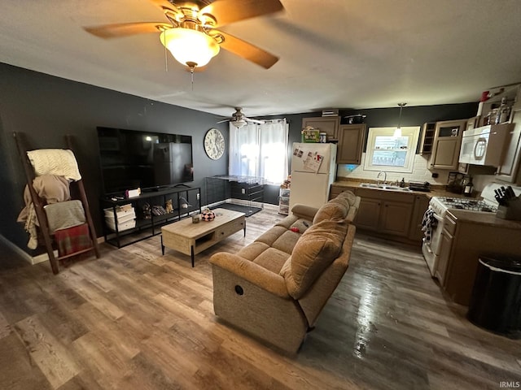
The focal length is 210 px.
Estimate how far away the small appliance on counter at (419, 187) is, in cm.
351.2
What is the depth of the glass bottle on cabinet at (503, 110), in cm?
218.6
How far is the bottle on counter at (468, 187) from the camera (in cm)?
308.0
